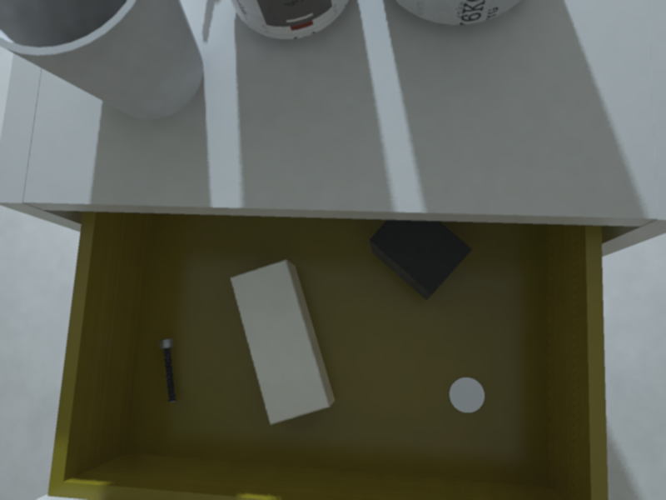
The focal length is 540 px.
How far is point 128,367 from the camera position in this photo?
14.22 inches

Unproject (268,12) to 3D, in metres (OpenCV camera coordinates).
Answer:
(-0.030, -0.110, 0.251)

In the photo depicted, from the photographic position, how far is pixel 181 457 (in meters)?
0.359

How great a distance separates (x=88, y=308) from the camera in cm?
31.1

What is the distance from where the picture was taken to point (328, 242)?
0.372 m

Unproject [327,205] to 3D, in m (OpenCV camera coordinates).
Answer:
(-0.003, -0.022, 0.263)

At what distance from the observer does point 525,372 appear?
34.6 centimetres

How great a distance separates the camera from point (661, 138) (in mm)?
251

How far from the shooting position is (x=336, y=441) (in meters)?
0.351

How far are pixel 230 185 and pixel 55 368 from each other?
749 mm

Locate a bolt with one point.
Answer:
(168, 367)

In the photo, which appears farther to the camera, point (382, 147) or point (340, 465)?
point (340, 465)

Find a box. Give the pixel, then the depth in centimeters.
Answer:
(282, 342), 33.1 centimeters

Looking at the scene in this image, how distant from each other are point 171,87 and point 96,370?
0.175m

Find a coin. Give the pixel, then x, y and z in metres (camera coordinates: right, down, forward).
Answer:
(466,394), at (0.085, 0.092, 0.345)

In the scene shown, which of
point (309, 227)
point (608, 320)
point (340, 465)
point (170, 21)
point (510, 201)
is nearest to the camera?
point (170, 21)

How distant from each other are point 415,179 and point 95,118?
16.9 cm

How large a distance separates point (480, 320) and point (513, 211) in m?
0.119

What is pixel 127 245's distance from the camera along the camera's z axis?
13.95 inches

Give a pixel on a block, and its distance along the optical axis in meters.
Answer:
[419, 252], 0.315 meters

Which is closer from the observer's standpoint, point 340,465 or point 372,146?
point 372,146
